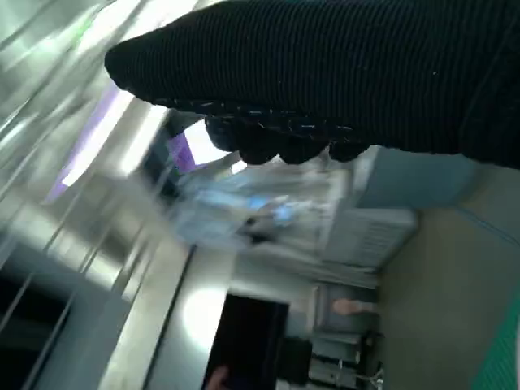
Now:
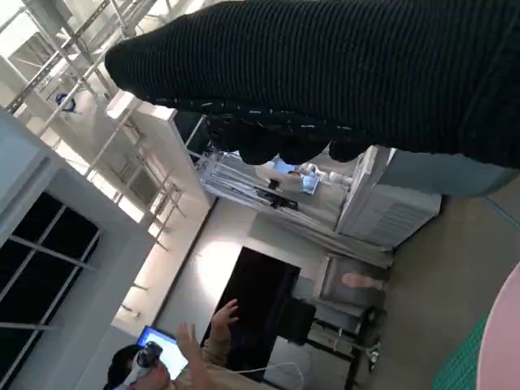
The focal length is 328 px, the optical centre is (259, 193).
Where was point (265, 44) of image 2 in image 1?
moved
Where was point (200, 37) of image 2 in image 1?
on the gripper
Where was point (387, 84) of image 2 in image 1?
on the gripper
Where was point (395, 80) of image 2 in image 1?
on the gripper
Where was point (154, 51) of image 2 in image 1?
on the gripper
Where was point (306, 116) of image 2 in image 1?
on the gripper
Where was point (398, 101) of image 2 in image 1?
on the gripper
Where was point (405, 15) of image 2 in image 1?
on the gripper
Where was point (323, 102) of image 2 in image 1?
on the gripper
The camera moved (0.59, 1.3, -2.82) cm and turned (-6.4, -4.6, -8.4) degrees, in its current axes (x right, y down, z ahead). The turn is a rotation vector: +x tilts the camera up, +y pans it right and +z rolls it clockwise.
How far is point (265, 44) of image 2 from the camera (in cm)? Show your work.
Match in image 1: it moved, so can't triangulate
Depth ≈ 7.3 cm
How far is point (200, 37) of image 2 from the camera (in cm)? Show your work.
Match in image 1: it moves with the camera, so can't triangulate
Depth ≈ 8.0 cm
